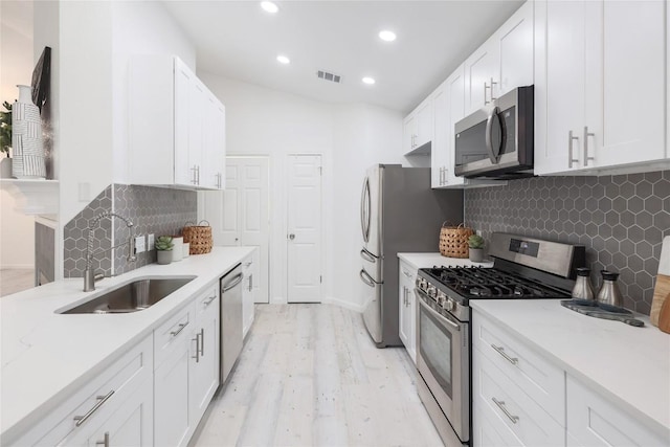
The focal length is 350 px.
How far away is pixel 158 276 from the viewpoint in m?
2.26

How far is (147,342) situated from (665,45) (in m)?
2.03

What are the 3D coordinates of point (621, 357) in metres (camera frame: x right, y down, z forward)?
(0.86, 0.40, 1.04)

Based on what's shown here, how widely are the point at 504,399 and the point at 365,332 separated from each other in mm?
2449

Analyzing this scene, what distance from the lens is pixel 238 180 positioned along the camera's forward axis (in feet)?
15.9

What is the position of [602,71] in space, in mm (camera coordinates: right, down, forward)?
(982, -557, 1274)

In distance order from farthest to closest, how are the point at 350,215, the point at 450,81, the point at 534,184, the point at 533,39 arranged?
1. the point at 350,215
2. the point at 450,81
3. the point at 534,184
4. the point at 533,39

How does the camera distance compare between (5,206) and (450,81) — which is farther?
(5,206)

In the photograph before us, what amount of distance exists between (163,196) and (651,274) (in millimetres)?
3250

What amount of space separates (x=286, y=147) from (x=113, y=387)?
13.3ft

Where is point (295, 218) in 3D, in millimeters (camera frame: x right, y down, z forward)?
(-553, -74, 4891)

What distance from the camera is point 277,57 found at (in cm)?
373

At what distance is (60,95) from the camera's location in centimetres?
214

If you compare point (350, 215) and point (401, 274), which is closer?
point (401, 274)

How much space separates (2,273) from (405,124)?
6.50 metres

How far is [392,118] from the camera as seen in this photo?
4547 millimetres

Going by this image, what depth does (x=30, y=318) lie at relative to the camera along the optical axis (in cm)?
140

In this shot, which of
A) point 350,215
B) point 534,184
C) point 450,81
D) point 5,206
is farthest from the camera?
point 5,206

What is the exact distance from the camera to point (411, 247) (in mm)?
3336

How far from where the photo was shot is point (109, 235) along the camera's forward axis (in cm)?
219

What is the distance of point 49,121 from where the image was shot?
87.5 inches

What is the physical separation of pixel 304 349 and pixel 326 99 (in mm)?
3221
